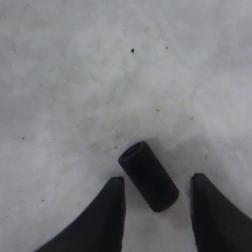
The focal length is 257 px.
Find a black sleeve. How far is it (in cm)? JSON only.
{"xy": [149, 176], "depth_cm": 13.1}
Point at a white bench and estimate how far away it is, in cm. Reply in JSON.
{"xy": [238, 78], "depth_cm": 13.5}
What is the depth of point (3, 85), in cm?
14.0
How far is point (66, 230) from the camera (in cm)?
7.6
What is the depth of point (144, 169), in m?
0.13
